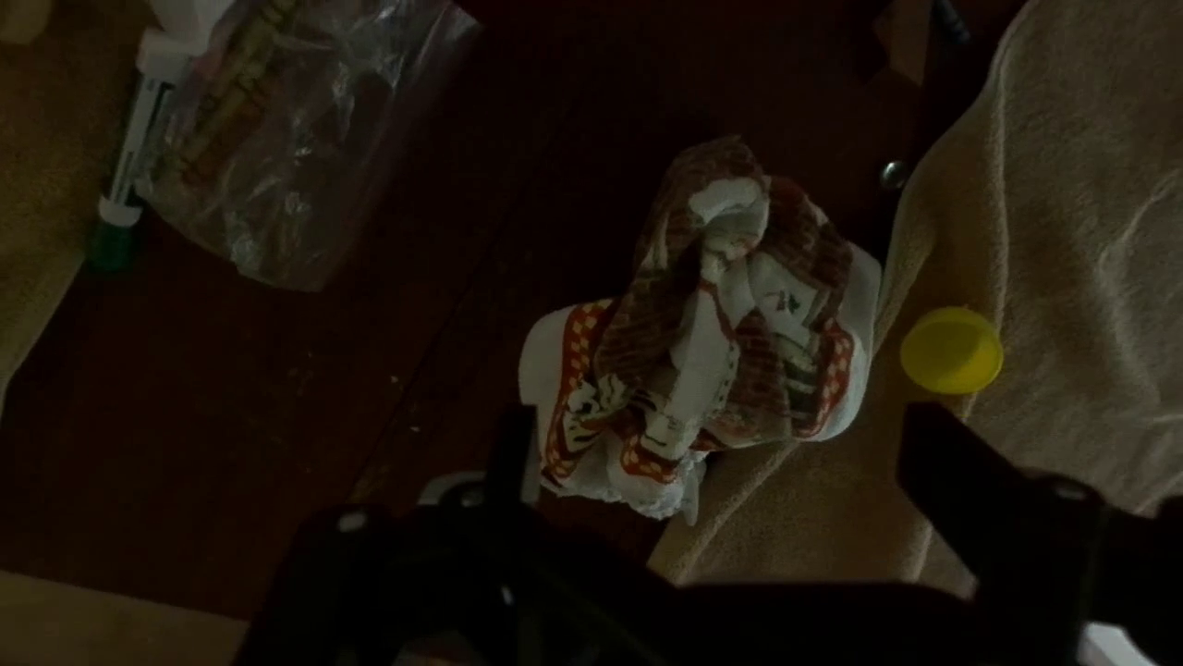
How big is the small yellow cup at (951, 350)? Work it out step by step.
Physical span: about 6.3 cm
Edges: (951, 306), (951, 395)
Span in the image = 395 - 306 = 89 px
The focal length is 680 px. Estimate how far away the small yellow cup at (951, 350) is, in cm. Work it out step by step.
Depth = focal length * physical span / span in the image = 680 * 6.3 / 89 = 48.1 cm
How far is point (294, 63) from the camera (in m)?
0.29
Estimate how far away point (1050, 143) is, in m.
0.42
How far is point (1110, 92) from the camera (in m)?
0.41
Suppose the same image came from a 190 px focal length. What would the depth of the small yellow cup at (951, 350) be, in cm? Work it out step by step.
Depth = focal length * physical span / span in the image = 190 * 6.3 / 89 = 13.4 cm
